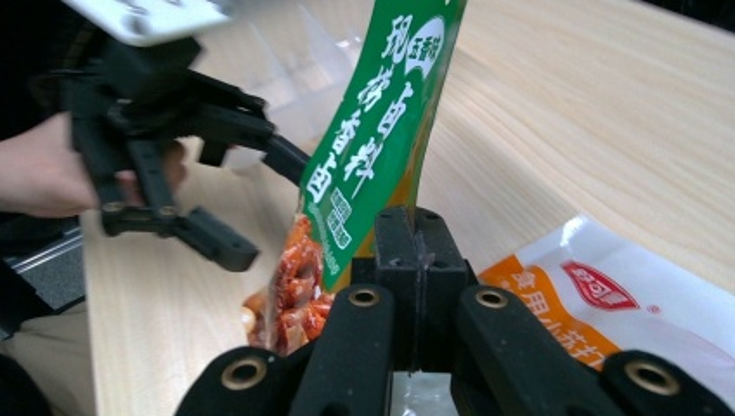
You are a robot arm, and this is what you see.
From where this photo was taken, how far away is the spot at [134, 85]? Roughly is fine. -> 19 centimetres.
Distance from camera: which is greater, the spot at [633, 189] or the spot at [418, 253]? -> The spot at [633, 189].
Depth of the spot at [78, 113] from the viewer? Roughly is fine. -> 19 centimetres.
Quick one: the spot at [252, 63] or the spot at [590, 208], which is farther out from the camera? -> The spot at [252, 63].
what is distance of the spot at [552, 292] to the camera
Roughly is fine. -> 21 centimetres.
